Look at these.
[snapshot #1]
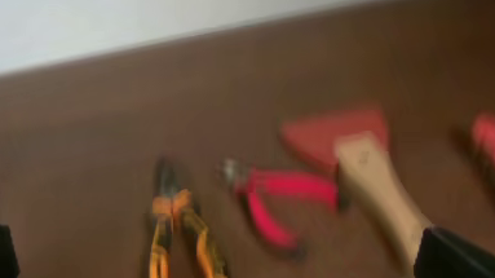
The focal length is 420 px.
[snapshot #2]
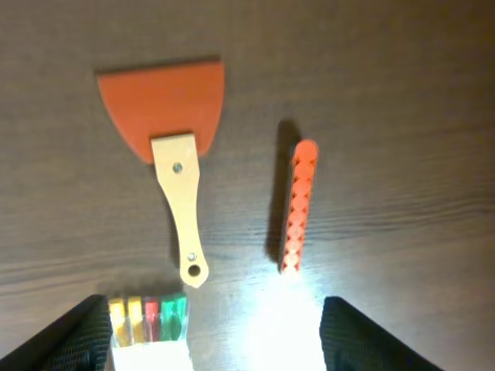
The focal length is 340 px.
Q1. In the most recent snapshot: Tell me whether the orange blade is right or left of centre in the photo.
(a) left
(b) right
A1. a

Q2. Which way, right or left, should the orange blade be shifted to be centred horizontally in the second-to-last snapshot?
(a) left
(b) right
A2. a

